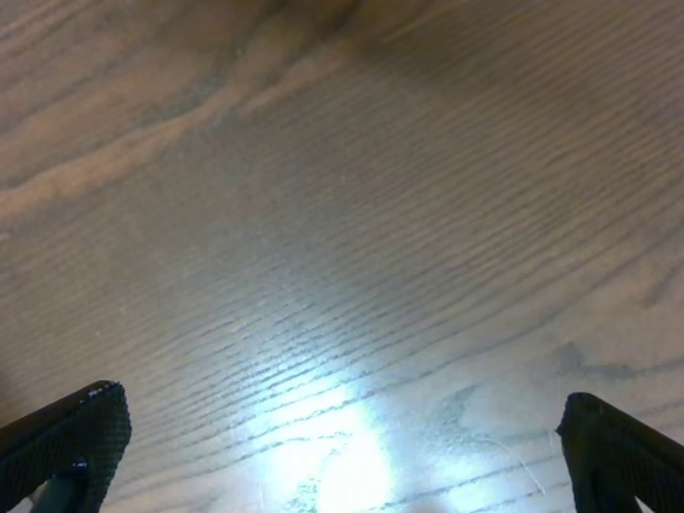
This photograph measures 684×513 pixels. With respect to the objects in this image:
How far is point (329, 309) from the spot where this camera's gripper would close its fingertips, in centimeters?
15.0

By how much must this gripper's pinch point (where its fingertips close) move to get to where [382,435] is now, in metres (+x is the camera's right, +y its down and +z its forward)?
(0.023, 0.065, 0.162)

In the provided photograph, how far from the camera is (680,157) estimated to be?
0.23 metres

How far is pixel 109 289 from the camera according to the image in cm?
24.5

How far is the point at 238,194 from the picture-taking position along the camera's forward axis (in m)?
0.23

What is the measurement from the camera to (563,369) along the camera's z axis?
0.25m

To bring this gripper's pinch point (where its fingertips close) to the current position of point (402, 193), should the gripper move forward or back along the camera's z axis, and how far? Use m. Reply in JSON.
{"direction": "forward", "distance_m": 0.138}

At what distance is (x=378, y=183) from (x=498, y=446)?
0.526 ft

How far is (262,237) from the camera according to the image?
239 mm

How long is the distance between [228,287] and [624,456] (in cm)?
19.9

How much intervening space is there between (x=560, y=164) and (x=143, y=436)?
10.53 inches

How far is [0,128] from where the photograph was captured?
0.23 metres

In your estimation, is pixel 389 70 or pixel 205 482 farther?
pixel 205 482

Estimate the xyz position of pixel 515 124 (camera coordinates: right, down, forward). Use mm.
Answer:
(85, -65, 226)

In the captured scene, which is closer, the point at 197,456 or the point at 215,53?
the point at 215,53

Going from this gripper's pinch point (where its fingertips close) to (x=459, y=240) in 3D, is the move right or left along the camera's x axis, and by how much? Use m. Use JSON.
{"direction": "right", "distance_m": 0.061}

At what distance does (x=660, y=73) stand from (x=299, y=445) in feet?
0.87

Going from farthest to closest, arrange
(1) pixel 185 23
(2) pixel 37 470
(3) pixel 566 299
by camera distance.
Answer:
(3) pixel 566 299 → (1) pixel 185 23 → (2) pixel 37 470

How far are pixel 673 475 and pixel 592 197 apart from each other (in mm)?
194

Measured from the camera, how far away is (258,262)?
0.24 metres

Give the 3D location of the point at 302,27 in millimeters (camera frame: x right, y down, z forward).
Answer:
(-19, -110, 220)

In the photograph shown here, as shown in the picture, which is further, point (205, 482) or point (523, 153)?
point (205, 482)

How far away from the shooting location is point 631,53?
219 mm

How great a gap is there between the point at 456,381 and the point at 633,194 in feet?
0.43

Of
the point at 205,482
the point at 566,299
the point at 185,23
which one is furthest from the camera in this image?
the point at 205,482

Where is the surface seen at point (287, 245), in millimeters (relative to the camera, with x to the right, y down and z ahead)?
(-28, -6, 239)

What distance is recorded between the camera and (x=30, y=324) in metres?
0.25
